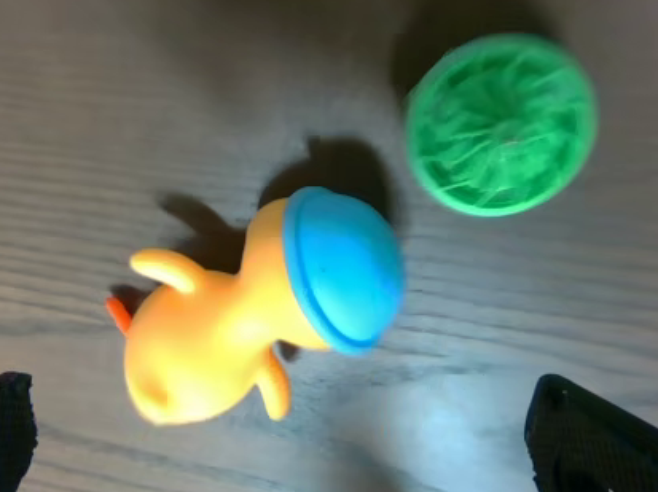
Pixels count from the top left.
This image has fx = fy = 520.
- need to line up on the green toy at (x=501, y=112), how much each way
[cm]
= right by 6.5, up by 3.6
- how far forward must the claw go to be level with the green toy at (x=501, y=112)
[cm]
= 7.2
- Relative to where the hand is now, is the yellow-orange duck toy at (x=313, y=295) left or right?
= right
